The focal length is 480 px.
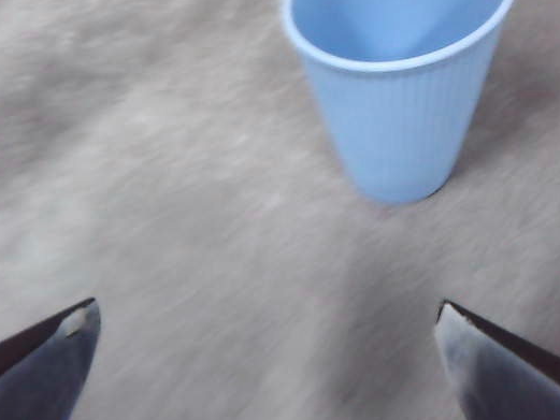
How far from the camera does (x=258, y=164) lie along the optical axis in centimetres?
29.1

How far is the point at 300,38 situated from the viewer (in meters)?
0.179

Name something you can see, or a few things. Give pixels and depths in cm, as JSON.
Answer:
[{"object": "cup", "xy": [400, 68], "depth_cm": 16.3}]

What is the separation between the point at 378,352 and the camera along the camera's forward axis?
21.8 cm

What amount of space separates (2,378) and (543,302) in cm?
20.8

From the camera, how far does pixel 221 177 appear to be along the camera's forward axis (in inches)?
11.50

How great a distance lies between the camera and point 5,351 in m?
0.096

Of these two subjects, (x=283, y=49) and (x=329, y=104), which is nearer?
(x=329, y=104)

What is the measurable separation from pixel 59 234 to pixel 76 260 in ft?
0.084

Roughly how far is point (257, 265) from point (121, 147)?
137mm

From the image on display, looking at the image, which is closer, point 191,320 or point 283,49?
point 191,320

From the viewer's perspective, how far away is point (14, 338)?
0.102 m

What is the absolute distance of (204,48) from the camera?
0.360 m

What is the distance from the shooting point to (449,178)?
0.843 ft

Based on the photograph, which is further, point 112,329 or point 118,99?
point 118,99

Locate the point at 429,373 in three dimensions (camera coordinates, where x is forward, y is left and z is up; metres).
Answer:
(0.209, -0.064, -0.070)

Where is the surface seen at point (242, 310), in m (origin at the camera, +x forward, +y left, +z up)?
(0.243, 0.019, -0.051)

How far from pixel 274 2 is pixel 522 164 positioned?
220 millimetres
